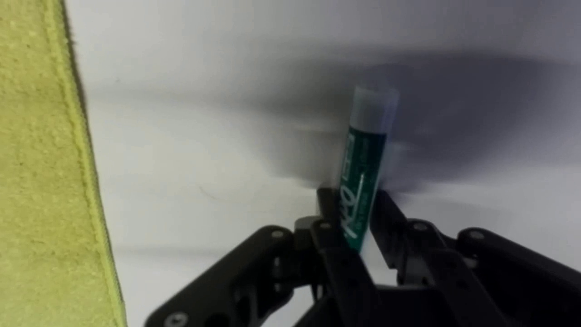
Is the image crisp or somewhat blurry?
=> Somewhat blurry
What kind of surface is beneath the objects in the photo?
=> A plain white surface
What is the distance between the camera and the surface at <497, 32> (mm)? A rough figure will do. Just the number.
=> 141
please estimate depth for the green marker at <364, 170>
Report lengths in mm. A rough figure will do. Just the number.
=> 151
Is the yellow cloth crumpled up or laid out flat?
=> The part of the yellow cloth in view is laid out flat.
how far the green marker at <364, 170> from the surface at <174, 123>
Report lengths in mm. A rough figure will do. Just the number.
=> 93
